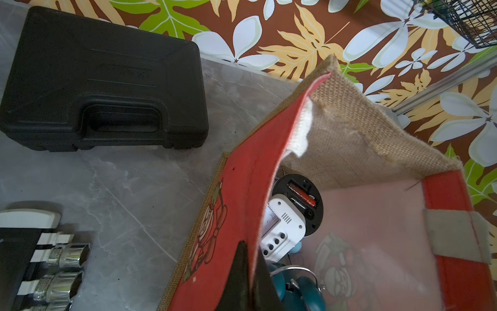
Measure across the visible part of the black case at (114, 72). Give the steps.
Actual size ~ 18.7 cm
Edge pixels: (97, 145), (125, 26)
Apparent size = sqrt((125 - 97)**2 + (145 - 26)**2) = 122 px
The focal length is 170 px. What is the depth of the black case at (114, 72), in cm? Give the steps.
Distance = focal length * actual size / apparent size = 170 * 18.7 / 122 = 26.1 cm
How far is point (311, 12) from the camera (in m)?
0.380
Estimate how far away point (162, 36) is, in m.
0.306
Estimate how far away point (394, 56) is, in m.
0.507
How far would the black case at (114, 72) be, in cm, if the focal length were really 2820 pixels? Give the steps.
Distance = focal length * actual size / apparent size = 2820 * 18.7 / 122 = 432.2 cm
